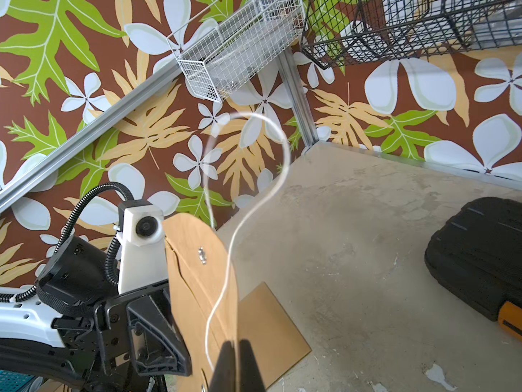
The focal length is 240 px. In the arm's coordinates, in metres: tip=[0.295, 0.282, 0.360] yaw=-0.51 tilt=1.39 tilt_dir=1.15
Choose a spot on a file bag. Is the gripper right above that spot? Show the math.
File bag: pixel (200, 285)
Going straight down, the gripper lands: below the picture
Gap right in the picture: about -0.030 m
Gap up in the picture: about 0.049 m
Picture right, in the arm's axes = (cos(yaw), sin(yaw)) = (cos(-0.51), sin(-0.51)) = (0.873, -0.488)
Picture up, in the arm's axes = (-sin(yaw), cos(yaw)) = (0.488, 0.873)
Move = gap right * picture right + gap up * picture up = -0.030 * (0.873, -0.488) + 0.049 * (0.488, 0.873) = (-0.002, 0.057) m
New position = tip + move = (0.295, 0.282) + (-0.002, 0.057) = (0.293, 0.339) m
Length of the move = sqrt((-0.002)^2 + 0.057^2) = 0.057 m
Lined up (within 0.02 m)? 0.057 >= 0.02, so no
